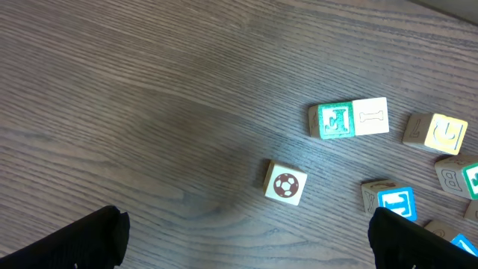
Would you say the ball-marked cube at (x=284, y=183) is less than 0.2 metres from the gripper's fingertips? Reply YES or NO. YES
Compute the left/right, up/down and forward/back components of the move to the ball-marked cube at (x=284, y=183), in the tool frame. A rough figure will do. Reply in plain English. Using the gripper's own axes, the move from the fingertips to the ball-marked cube at (x=284, y=183) is 0.04 metres right, 0.06 metres down and 0.10 metres forward.
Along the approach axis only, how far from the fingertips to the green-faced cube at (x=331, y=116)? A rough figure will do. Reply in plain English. Ignoring sideways offset, the green-faced cube at (x=331, y=116) is ahead of the fingertips along the gripper's axis by 0.12 metres.
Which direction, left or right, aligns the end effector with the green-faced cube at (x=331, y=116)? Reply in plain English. To reach the green-faced cube at (x=331, y=116), the hand has to go right.
